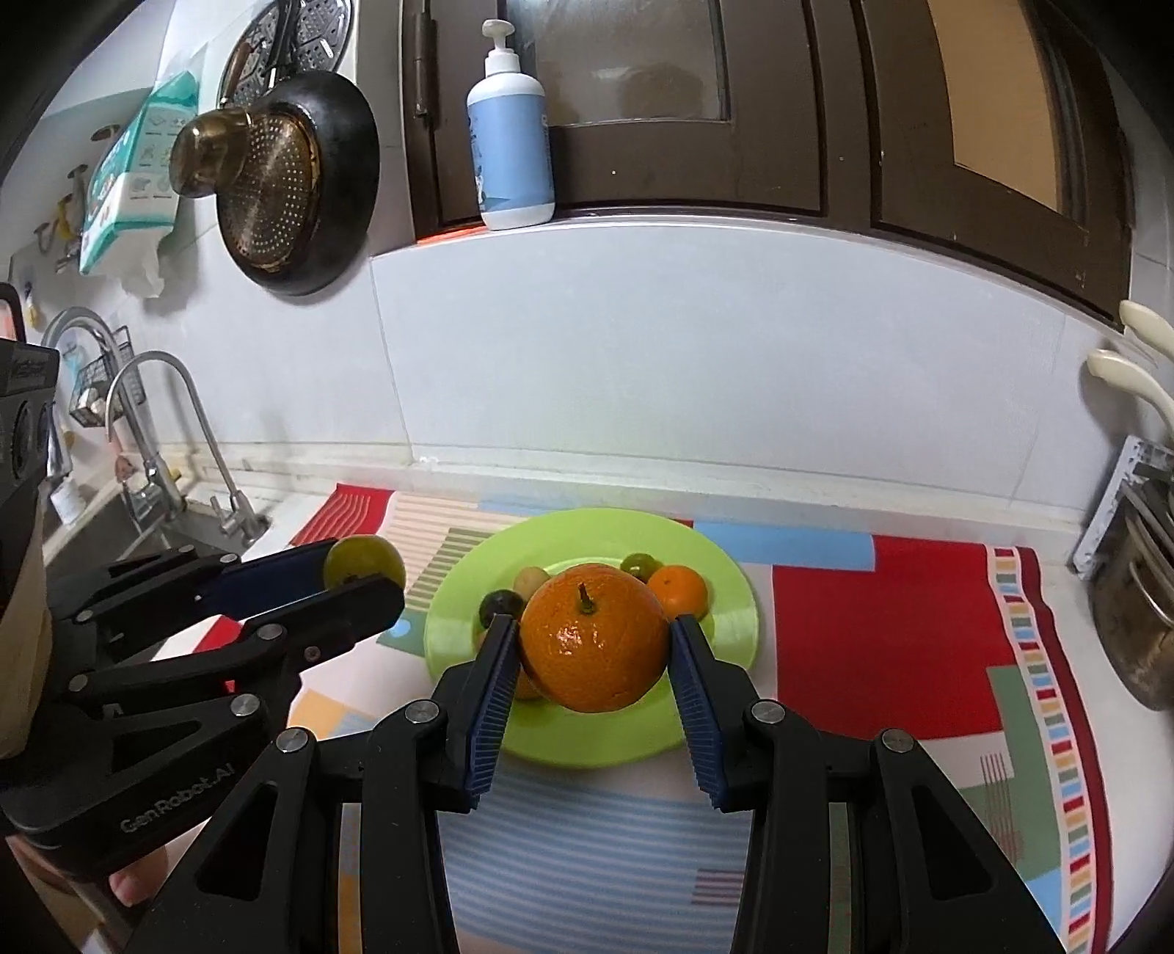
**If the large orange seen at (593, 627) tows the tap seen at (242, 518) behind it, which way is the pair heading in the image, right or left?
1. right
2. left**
1. right

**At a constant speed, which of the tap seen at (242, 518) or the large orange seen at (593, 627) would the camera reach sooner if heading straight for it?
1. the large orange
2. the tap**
1. the large orange

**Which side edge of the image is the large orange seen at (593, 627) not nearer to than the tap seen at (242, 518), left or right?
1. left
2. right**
1. left

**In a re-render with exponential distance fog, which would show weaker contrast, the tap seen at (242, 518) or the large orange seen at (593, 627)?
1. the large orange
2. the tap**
2. the tap

